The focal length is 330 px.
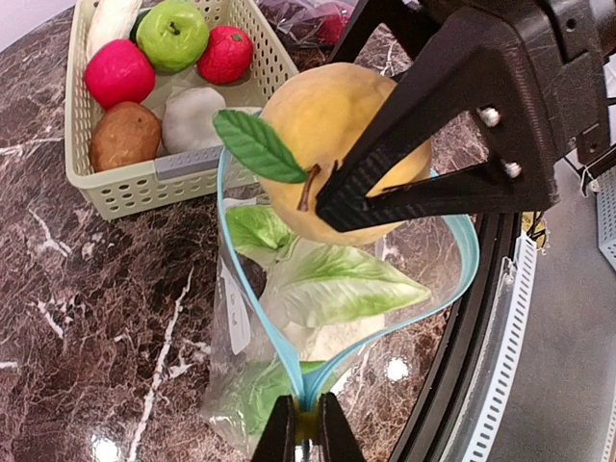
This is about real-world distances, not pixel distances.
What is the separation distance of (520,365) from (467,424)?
11.3 centimetres

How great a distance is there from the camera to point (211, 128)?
11.70 inches

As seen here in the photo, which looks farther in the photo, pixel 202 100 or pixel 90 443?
pixel 202 100

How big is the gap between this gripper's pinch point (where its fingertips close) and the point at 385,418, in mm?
219

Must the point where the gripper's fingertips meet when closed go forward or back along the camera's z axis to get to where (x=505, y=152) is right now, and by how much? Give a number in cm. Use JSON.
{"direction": "back", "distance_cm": 1.8}

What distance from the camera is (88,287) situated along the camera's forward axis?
0.24 metres

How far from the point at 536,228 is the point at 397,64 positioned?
1.152 feet

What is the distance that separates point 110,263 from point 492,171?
0.28 m

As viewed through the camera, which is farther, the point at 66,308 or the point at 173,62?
the point at 173,62

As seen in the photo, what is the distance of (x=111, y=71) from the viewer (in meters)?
0.25

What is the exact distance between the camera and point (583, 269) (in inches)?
17.19

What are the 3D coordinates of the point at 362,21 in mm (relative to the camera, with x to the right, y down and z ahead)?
(28, -93, 124)

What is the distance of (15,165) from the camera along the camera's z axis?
0.25 metres

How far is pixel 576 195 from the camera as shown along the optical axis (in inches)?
20.61

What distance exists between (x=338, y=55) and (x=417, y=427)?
0.31m

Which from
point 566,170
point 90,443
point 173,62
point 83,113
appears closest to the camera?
point 90,443

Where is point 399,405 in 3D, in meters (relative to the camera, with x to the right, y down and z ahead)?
(0.094, 0.162, 0.270)

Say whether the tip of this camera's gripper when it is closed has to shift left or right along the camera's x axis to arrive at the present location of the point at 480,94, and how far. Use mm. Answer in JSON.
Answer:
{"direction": "right", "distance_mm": 38}

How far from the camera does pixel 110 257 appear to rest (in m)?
0.25

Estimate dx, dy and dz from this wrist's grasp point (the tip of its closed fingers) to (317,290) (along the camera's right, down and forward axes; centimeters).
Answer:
(0.5, -2.9, 4.7)

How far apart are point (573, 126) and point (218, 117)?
11.7 centimetres

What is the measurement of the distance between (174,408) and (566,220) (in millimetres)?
660

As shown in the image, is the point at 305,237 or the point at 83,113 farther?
the point at 83,113

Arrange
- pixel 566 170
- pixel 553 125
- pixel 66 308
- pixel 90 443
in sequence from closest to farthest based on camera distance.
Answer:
pixel 553 125
pixel 90 443
pixel 66 308
pixel 566 170

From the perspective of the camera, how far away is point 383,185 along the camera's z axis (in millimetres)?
105

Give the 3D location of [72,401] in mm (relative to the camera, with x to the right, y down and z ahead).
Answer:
(-182, 136, 197)

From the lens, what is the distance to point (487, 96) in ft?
0.20
